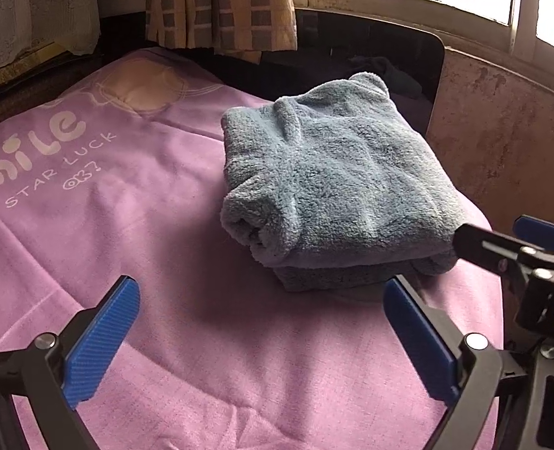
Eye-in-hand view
Q1. Can you tell how far the fluffy blue-grey garment @ column 332, row 179 is from the camera (millimeters)? No need to be exact.
A1. approximately 198 millimeters

Q2. Is it the purple sheet @ column 119, row 227 or the spot at column 392, row 379 that's farther from the camera?
A2. the purple sheet @ column 119, row 227

Q3. I'd like to know which is nearer the camera: the spot at column 308, row 191 or the spot at column 135, row 119.
A3. the spot at column 308, row 191

Q4. So how far away from us is the spot at column 312, row 171 in this picture (millimeters)? No need to be exact.
A4. approximately 200 millimeters

Q5. Kindly provide the distance between the fluffy blue-grey garment @ column 332, row 179 and the purple sheet @ column 119, row 227. Use millimeters. No need to be exact.
A5. approximately 192 millimeters

Q6. How far away does the spot at column 93, row 376 sit from the point where this was shot (millimeters)? No need to be exact.
A6. approximately 68 millimeters

